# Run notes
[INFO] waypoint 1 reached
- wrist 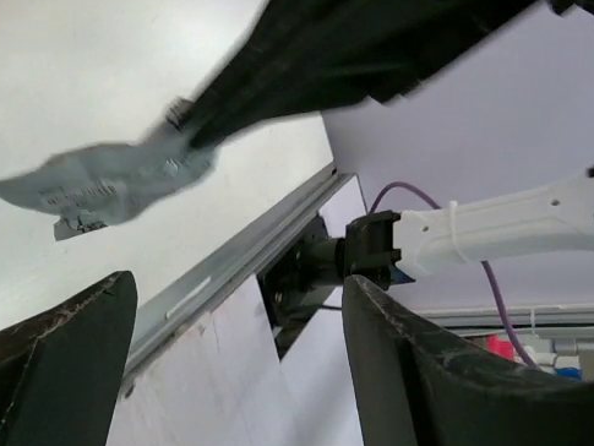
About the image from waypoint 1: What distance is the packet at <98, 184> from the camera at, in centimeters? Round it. 16 centimeters
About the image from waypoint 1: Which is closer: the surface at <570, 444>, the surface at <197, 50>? the surface at <570, 444>
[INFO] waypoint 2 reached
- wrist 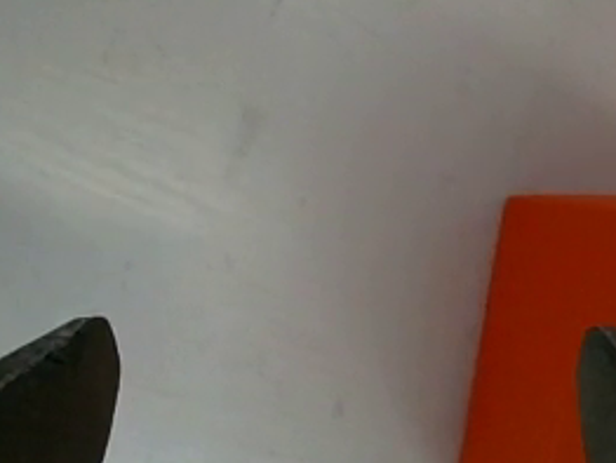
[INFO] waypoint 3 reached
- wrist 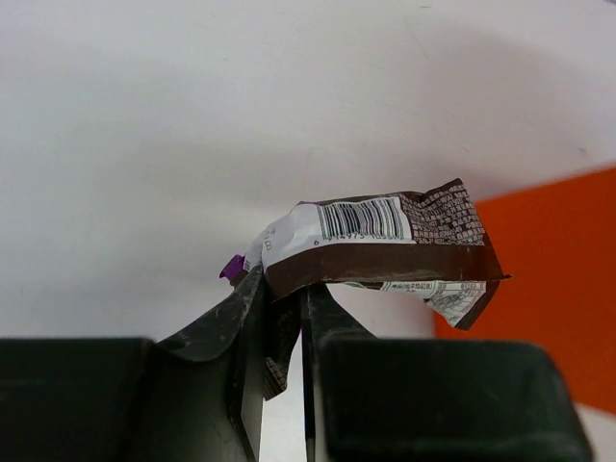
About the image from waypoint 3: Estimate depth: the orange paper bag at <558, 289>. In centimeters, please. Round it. 19 centimeters
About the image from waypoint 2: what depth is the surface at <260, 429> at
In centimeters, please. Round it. 29 centimeters
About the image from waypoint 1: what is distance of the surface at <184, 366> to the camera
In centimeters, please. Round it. 41 centimeters
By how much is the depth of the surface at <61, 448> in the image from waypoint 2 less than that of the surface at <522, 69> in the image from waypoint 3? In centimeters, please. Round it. 22 centimeters
